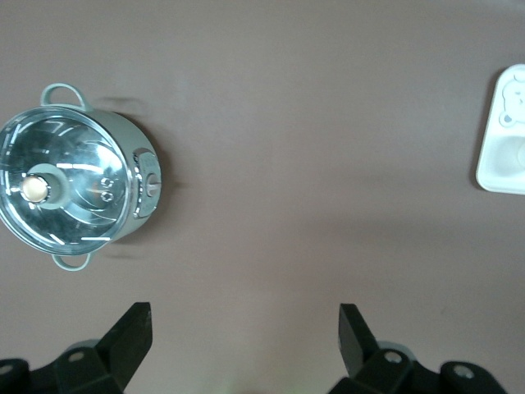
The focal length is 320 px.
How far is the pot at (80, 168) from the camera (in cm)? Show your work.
Physical size: about 26.2 cm
Opposite edges: (14, 233), (127, 120)
Size in pixels = sqrt((127 - 14)^2 + (233 - 120)^2) = 160 px
Depth = focal length * physical size / size in pixels = 320 * 26.2 / 160 = 52.4 cm
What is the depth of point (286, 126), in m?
0.598
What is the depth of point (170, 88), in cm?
59.8
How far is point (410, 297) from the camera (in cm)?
64.4
